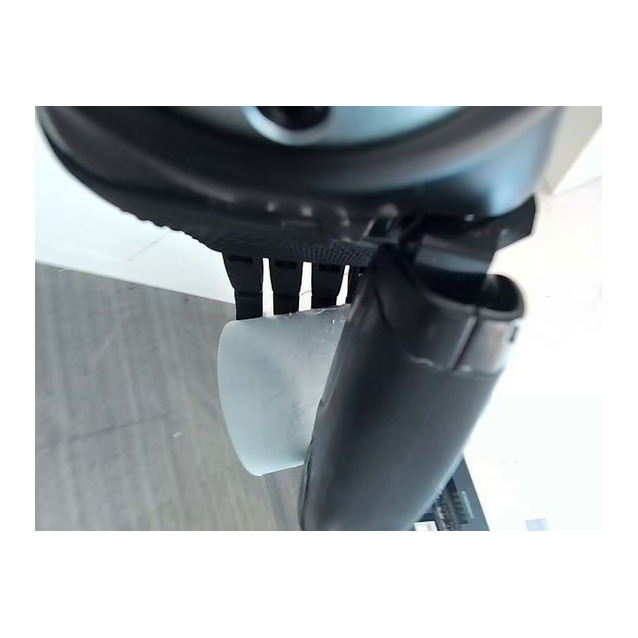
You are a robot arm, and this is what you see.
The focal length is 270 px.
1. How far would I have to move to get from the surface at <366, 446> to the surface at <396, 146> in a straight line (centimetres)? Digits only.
5.6
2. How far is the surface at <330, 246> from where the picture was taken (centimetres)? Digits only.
5.8
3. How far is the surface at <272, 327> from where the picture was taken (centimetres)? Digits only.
11.4
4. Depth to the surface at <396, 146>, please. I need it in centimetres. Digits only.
4.2
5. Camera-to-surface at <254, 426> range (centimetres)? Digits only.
10.5
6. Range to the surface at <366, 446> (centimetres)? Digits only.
5.8
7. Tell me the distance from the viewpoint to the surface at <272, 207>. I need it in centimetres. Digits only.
4.7
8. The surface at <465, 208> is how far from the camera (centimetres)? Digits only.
5.0
